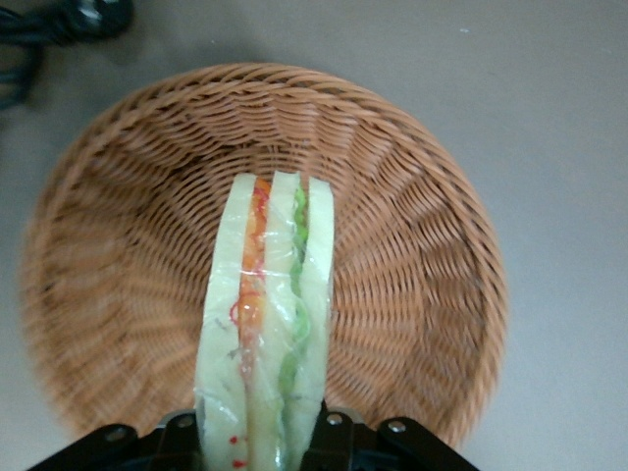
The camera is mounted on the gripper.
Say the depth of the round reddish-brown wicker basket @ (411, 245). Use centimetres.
~25.9 centimeters
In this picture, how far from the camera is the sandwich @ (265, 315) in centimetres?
~11.6 centimeters
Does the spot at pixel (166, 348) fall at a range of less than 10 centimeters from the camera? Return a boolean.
false
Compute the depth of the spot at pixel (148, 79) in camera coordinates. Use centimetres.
~26.0 centimeters
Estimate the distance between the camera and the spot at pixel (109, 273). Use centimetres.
~25.9 centimeters
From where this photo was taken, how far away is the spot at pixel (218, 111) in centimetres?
~22.2 centimeters
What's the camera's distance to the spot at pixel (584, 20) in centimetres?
~24.5 centimeters
